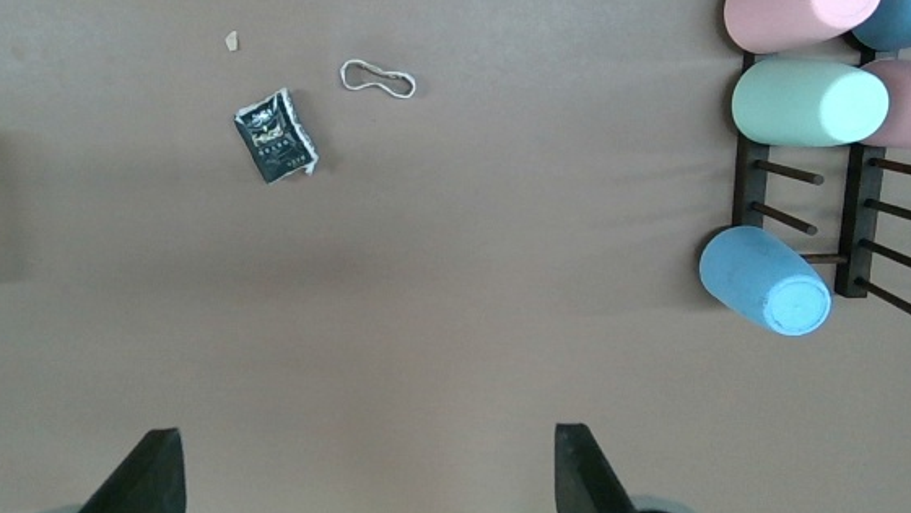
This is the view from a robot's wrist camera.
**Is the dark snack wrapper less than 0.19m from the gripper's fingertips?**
No

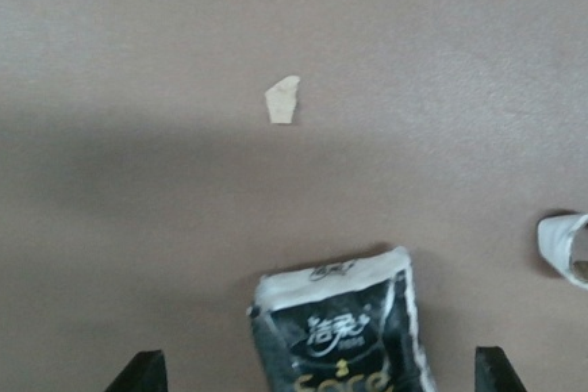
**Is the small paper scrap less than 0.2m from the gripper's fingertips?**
Yes

